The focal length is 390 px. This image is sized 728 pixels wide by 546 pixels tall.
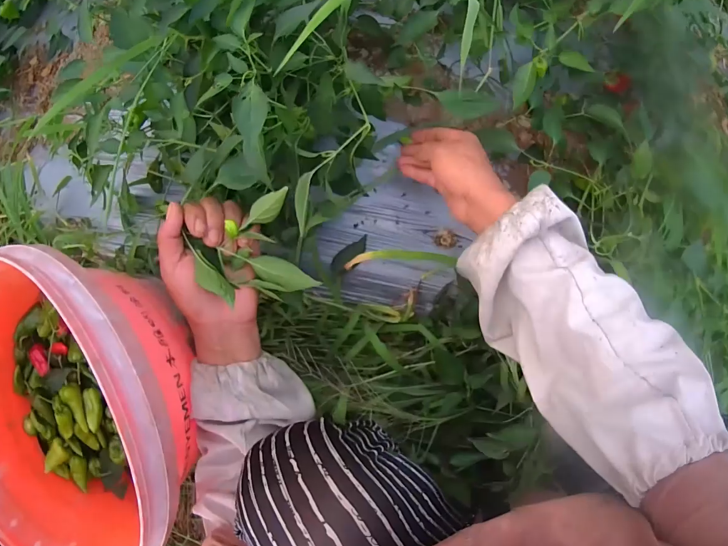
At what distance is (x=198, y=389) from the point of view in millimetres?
323

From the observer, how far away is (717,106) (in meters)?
0.473

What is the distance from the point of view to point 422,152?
0.392 metres

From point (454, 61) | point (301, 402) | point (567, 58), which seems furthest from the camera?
point (454, 61)

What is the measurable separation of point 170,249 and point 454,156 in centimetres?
26.9

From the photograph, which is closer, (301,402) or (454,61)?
(301,402)

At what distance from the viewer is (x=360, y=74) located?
0.971 feet

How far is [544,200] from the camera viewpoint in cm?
28.7

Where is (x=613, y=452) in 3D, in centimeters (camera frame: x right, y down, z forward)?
(17.1, 12.4, 20.5)

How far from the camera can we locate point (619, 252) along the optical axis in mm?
346

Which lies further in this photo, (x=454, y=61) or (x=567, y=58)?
(x=454, y=61)

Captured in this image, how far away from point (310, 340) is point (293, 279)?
0.201 m

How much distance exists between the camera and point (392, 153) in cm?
48.8

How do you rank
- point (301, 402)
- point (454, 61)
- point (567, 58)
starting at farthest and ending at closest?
point (454, 61) > point (301, 402) > point (567, 58)

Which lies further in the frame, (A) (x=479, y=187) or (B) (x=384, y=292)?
(B) (x=384, y=292)

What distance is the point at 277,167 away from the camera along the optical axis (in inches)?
14.62

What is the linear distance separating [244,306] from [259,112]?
0.550 feet

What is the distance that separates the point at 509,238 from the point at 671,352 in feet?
0.529

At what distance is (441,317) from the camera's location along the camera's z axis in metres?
0.508

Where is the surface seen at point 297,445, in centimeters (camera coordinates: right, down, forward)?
(-4.3, 10.2, 21.3)

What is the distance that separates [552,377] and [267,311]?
0.362 meters

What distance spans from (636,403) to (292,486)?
228mm

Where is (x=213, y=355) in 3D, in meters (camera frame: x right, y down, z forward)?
(-0.138, 0.071, 0.326)
